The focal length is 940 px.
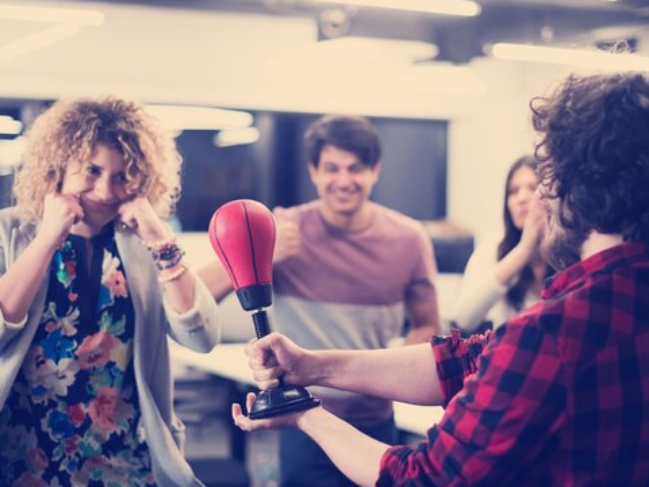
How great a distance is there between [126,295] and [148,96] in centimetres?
574

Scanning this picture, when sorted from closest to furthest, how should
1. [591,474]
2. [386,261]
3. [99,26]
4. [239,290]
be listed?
[591,474] < [239,290] < [386,261] < [99,26]

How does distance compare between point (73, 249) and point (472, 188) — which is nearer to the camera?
point (73, 249)

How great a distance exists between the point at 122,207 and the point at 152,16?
19.1ft

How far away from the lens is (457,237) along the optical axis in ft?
26.3

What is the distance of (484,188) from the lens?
8510 mm

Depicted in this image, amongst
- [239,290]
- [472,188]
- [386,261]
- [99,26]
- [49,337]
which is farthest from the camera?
[472,188]

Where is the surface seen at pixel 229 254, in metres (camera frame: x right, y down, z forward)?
(-0.15, 0.02, 1.44)

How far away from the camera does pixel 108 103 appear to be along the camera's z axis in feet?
6.76

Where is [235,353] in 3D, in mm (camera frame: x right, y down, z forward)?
(-386, 480, 4090)

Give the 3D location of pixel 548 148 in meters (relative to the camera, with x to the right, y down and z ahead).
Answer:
(0.31, -0.13, 1.29)

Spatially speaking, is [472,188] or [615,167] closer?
[615,167]

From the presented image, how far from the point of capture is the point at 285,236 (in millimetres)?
2645

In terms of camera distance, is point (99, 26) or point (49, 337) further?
point (99, 26)

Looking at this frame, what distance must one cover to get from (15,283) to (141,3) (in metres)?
5.89

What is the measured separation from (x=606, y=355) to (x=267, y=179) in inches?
280

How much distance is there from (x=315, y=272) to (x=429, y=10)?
92.2 inches

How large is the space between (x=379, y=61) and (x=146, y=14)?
6.99ft

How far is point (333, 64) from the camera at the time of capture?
25.9 feet

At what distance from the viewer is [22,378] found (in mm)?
1878

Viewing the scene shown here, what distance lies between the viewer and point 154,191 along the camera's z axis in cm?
208

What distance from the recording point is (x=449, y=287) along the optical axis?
5972mm

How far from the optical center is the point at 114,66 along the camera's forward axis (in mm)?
7332
